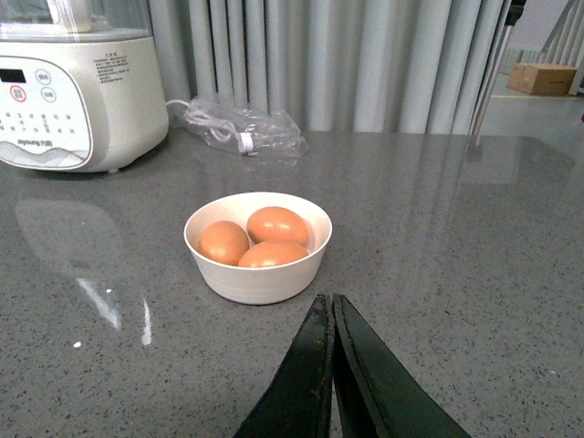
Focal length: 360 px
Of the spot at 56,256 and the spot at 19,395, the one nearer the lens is the spot at 19,395.
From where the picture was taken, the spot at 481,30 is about 23.7 inches away.
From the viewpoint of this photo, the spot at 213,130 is 24.4 inches away.
